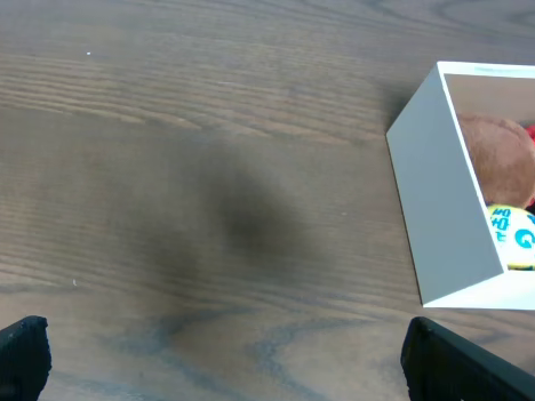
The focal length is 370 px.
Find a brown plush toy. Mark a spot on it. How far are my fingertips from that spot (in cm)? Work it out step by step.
Where the fingertips would meet: pixel (217, 337), depth ≈ 9.5 cm
Brown plush toy: pixel (509, 163), depth ≈ 29.1 cm
Ahead = object depth - fingertip depth = 29.1 - 9.5 = 19.6 cm
Right of the fingertips ≈ 22.9 cm
Down from the fingertips ≈ -6.7 cm
Straight-line distance = sqrt(ahead^2 + right^2 + down^2) = sqrt(19.6^2 + 22.9^2 + (-6.7)^2) = 30.9 cm
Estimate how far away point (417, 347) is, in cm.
9.3
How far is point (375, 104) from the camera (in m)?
0.421
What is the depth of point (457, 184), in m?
0.279
